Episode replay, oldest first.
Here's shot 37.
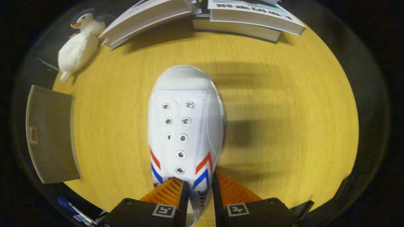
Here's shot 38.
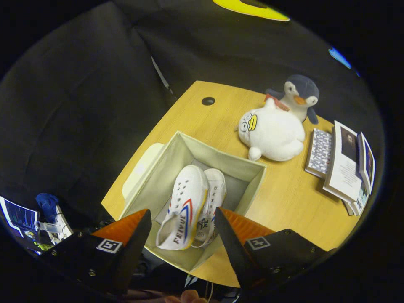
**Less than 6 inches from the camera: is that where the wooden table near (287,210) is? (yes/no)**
No.

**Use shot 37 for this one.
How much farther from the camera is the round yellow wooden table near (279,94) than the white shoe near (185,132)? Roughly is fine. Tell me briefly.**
Just about 2 inches.

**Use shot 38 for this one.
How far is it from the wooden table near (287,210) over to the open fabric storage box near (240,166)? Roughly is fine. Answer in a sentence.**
It comes to 9 inches.

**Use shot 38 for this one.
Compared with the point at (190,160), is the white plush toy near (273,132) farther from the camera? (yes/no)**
No.

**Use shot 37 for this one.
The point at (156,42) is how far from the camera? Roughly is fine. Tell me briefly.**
Maybe 8 inches.

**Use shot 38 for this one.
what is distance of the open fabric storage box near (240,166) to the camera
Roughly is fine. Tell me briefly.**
11 inches.

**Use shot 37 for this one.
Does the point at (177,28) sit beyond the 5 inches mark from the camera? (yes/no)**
Yes.

